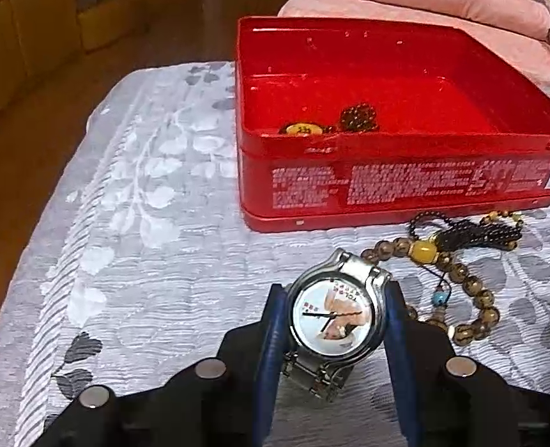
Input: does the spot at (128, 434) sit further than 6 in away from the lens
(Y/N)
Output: N
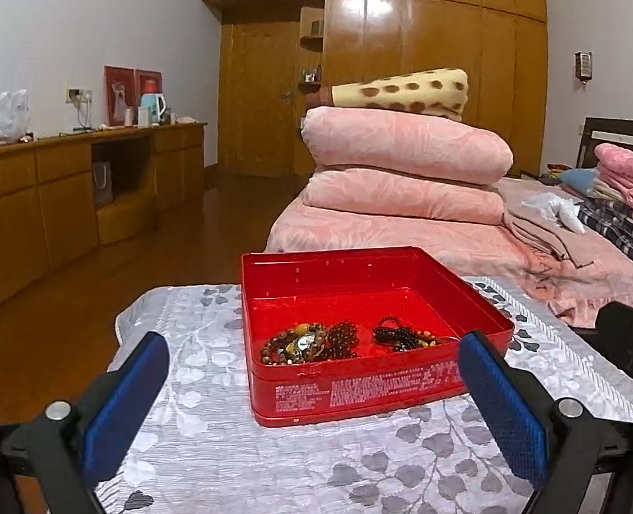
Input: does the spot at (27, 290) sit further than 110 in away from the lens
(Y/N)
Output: N
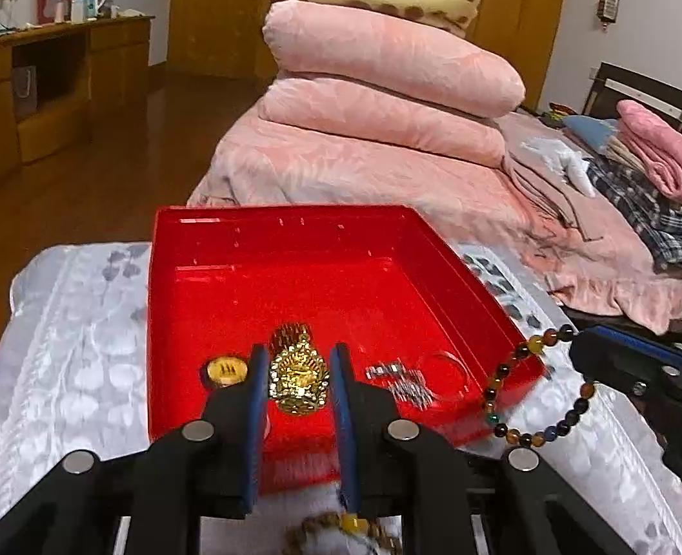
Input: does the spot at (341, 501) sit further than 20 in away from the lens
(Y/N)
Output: N
